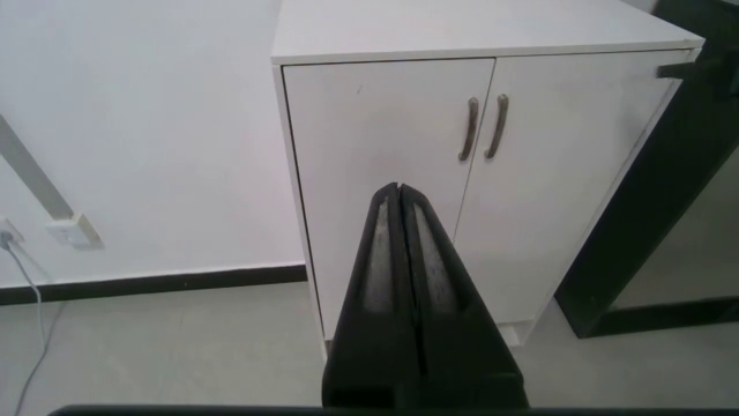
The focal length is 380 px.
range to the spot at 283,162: 815 mm
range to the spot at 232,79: 682 mm
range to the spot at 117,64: 645 mm
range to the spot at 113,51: 630 mm
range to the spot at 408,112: 455 mm
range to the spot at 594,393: 899 mm
